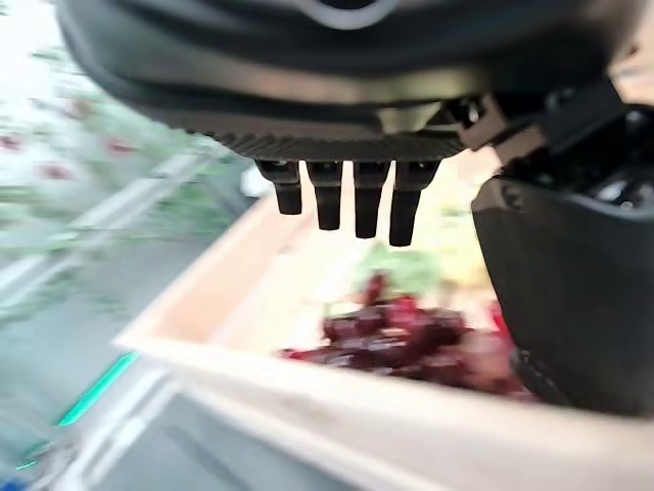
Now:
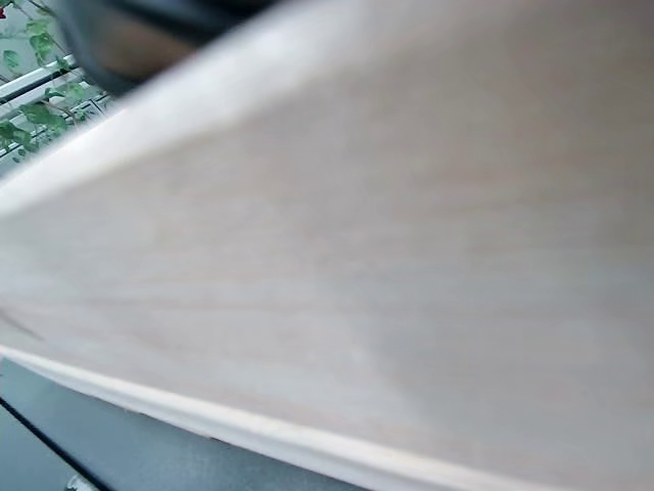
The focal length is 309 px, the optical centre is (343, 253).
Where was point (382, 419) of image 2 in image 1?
out of view
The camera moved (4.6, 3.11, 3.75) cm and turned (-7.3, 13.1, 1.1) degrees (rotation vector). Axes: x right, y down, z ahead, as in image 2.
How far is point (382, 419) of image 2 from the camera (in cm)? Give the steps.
In image 1: out of view, so can't triangulate
Depth by eye ~ 12.0 cm
